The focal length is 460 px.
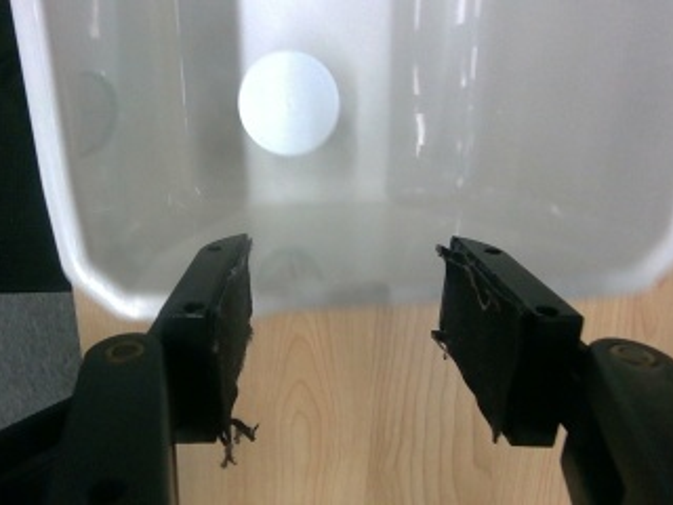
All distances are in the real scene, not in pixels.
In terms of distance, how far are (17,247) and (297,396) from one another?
0.195 meters

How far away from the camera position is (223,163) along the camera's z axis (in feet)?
0.755

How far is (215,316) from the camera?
2.92 inches

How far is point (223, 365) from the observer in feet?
0.257

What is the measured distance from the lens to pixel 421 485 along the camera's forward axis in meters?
0.305

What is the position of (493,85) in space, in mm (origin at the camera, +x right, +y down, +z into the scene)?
(77, -83, 233)

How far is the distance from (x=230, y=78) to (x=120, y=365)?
187 millimetres

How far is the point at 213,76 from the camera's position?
21.8 cm

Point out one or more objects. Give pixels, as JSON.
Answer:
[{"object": "round white cap", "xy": [289, 102]}]

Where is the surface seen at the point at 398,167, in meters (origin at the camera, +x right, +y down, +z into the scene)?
(0.032, -0.045, 0.245)

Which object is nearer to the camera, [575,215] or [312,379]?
[575,215]

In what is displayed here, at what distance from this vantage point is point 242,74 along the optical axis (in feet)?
0.723

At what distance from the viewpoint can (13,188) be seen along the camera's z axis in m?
0.251

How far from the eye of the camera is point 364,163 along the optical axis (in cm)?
24.1

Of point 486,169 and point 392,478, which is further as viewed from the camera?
point 392,478

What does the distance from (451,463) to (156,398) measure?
0.290m

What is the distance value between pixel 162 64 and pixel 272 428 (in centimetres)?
21.1
